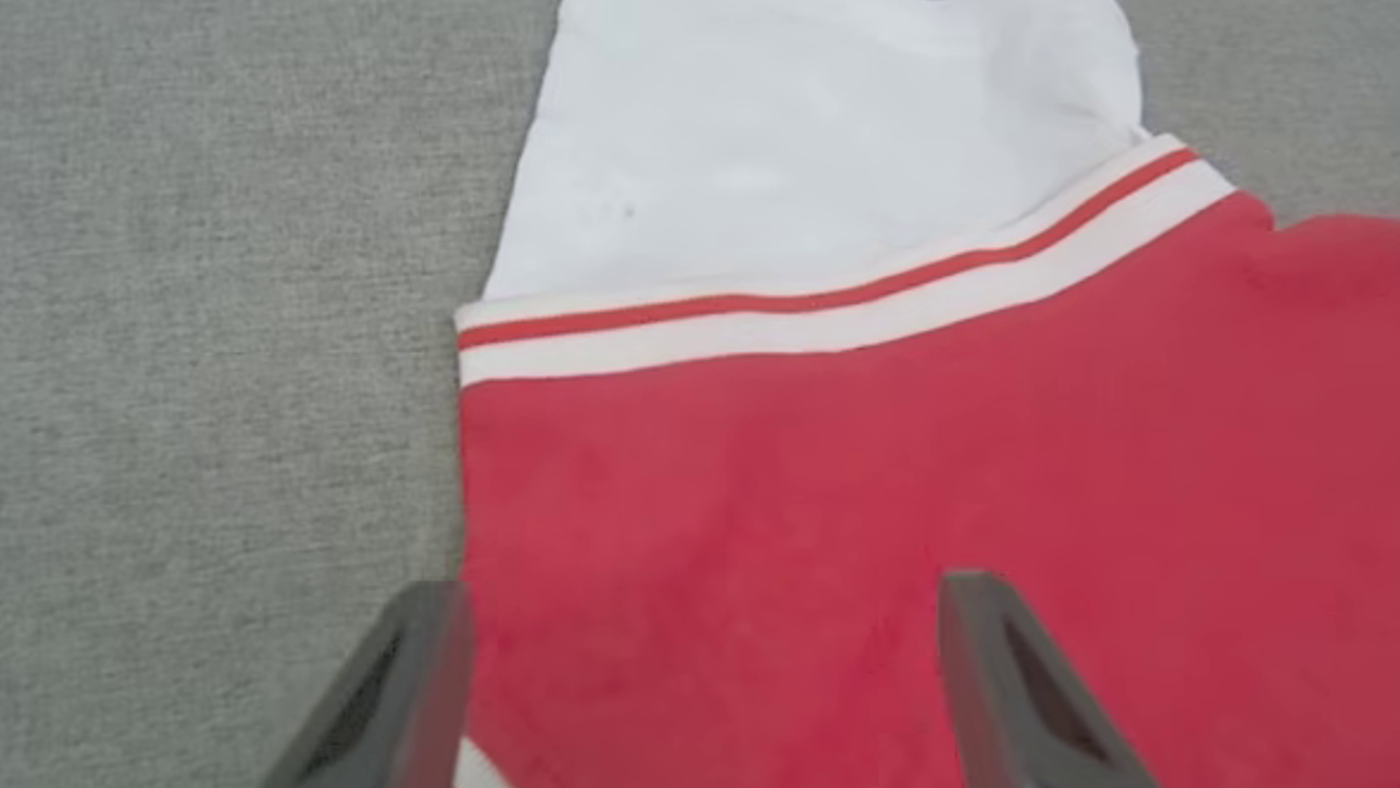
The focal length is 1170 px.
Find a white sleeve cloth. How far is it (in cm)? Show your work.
Position in the image: (805, 117)
Opposite edges: (539, 99), (1063, 184)
Size in the image = √((1063 − 539)² + (184 − 99)²) = 531 px
Physical size ≈ 11.7 cm
Distance = focal length × physical size / size in the image = 1170 × 11.7 / 531 = 25.8 cm
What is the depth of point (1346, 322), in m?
0.254
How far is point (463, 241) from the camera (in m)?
0.238
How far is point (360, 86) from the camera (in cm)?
25.8
